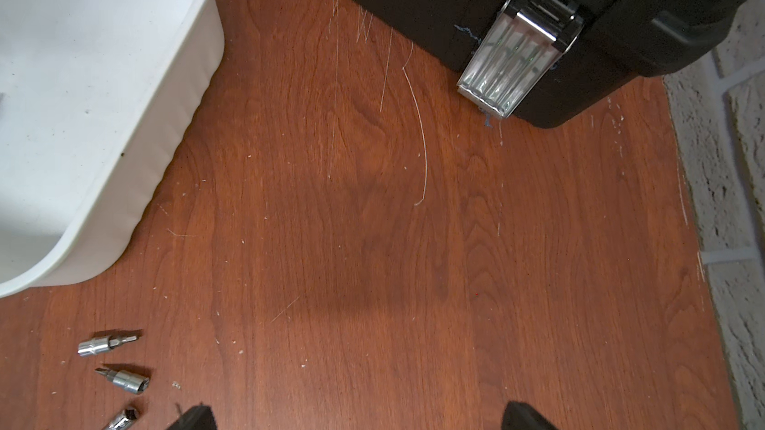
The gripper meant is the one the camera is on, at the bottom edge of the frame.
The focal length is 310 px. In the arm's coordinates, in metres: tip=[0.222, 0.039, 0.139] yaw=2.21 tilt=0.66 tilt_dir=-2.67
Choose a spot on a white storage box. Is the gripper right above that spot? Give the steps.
White storage box: at (98, 57)
Going straight down, the gripper lands at: (342, 360)
Error right in the picture ~ -0.190 m
Error up in the picture ~ 0.209 m
Picture right, in the arm's axes = (cos(yaw), sin(yaw)) = (cos(2.21), sin(2.21)) = (-0.597, 0.803)
Picture up, in the arm's axes = (-sin(yaw), cos(yaw)) = (-0.803, -0.597)
Move = error right * picture right + error up * picture up = -0.190 * (-0.597, 0.803) + 0.209 * (-0.803, -0.597) = (-0.054, -0.277) m
Goal = tip + move = (0.222, 0.039) + (-0.054, -0.277) = (0.168, -0.238) m
Length of the move = sqrt((-0.054)**2 + (-0.277)**2) = 0.282 m
Lined up (within 0.02 m)? 0.282 >= 0.02, so no
